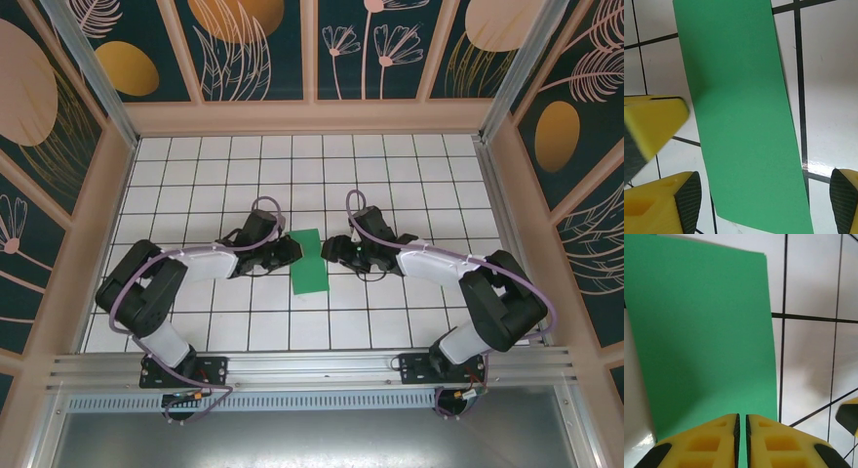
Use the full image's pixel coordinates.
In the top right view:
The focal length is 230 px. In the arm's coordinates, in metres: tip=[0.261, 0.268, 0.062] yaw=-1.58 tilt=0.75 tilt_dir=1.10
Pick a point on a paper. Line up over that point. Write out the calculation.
Paper: pixel (743, 124)
Where the gripper would land: (821, 145)
Offset right in the image ≈ -0.061 m
Offset up in the image ≈ 0.002 m
Image right, in the arm's axes = (cos(yaw), sin(yaw)) = (cos(-1.58), sin(-1.58)) = (-0.009, -1.000)
Image up, in the arm's axes = (-sin(yaw), cos(yaw)) = (1.000, -0.009)
Move = offset right · image right + offset up · image up = -0.061 · (-0.009, -1.000) + 0.002 · (1.000, -0.009) = (0.003, 0.061) m
Target = tip + move = (0.261, 0.268) + (0.003, 0.061) = (0.264, 0.329) m
Length of the move = √(0.003² + 0.061²) = 0.061 m
Lined up before the move (within 0.02 m)? 0.061 ≥ 0.02, so no
